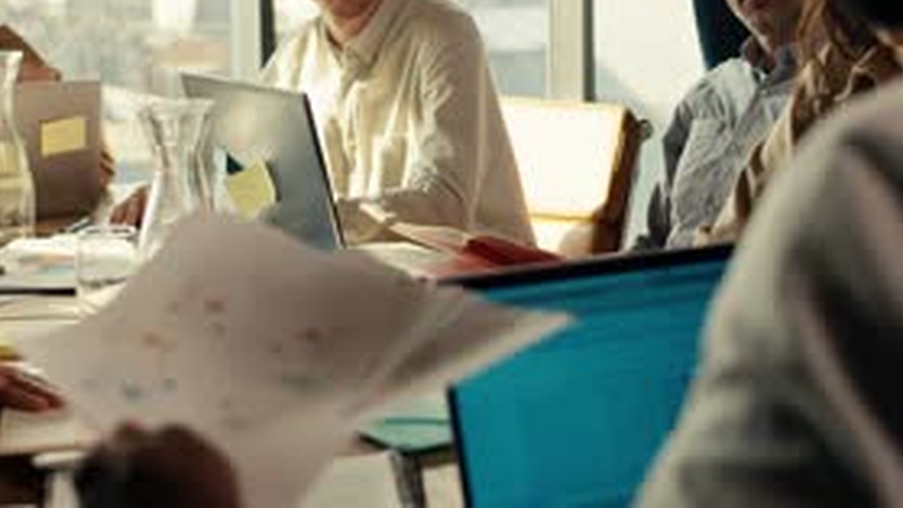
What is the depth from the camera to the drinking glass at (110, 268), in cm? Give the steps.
Opposite edges: (103, 223), (103, 305)
True size across the view ≈ 11.8 cm
Size in pixels = 305 - 223 = 82 px
Focal length ≈ 1550 px
Depth = focal length · true size / size in pixels = 1550 · 11.8 / 82 = 223.0 cm
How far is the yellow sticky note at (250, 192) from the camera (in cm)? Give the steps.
Opposite edges: (244, 166), (262, 215)
True size across the view ≈ 7.7 cm
Size in pixels = √((262 - 244)² + (215 - 166)²) = 52 px
Depth = focal length · true size / size in pixels = 1550 · 7.7 / 52 = 229.5 cm
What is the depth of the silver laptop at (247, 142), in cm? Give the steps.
Opposite edges: (228, 79), (332, 248)
True size across the view ≈ 29.2 cm
Size in pixels = √((332 - 228)² + (248 - 79)²) = 198 px
Depth = focal length · true size / size in pixels = 1550 · 29.2 / 198 = 228.6 cm
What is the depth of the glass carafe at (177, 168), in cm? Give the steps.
Opposite edges: (153, 99), (151, 254)
True size across the view ≈ 21.0 cm
Size in pixels = √((153 - 151)² + (254 - 99)²) = 155 px
Depth = focal length · true size / size in pixels = 1550 · 21.0 / 155 = 210.0 cm
